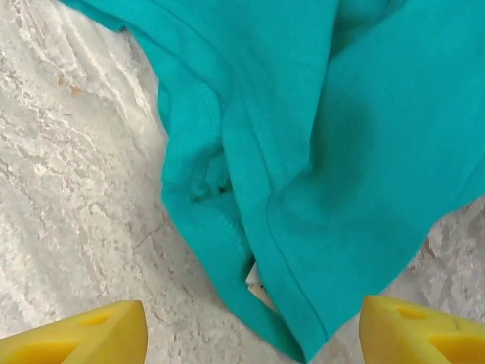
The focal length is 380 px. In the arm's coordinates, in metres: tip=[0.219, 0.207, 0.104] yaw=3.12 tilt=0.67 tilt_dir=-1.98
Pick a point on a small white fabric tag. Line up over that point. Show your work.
Small white fabric tag: pixel (253, 280)
Spot straight below the gripper: (198, 281)
Error right in the image ≈ 0.027 m
Error up in the image ≈ 0.000 m
Image right, in the arm's axes = (cos(yaw), sin(yaw)) = (cos(3.12), sin(3.12)) = (-1.000, 0.022)
Image up, in the arm's axes = (-sin(yaw), cos(yaw)) = (-0.022, -1.000)
Move = error right × image right + error up × image up = 0.027 × (-1.000, 0.022) + 0.000 × (-0.022, -1.000) = (-0.027, 0.001) m
Goal = tip + move = (0.219, 0.207) + (-0.027, 0.001) = (0.192, 0.208) m
Length of the move = √((-0.027)² + 0.001²) = 0.027 m
Lined up before the move (within 0.02 m)? 0.027 ≥ 0.02, so no
